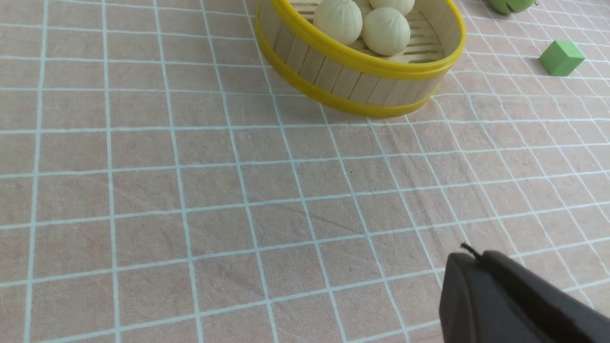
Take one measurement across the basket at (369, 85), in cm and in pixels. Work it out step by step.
Physical size ≈ 19.6 cm
Edge pixels: (267, 58), (457, 58)
Size in pixels = 457 − 267 = 190 px
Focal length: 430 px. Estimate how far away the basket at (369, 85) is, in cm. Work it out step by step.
Depth = focal length × physical size ÷ size in pixels = 430 × 19.6 ÷ 190 = 44.4 cm
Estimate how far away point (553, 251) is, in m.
0.432
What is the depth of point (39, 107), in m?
0.346
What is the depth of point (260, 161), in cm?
38.4
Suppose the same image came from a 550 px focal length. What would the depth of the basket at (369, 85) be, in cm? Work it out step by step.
Depth = focal length × physical size ÷ size in pixels = 550 × 19.6 ÷ 190 = 56.7 cm
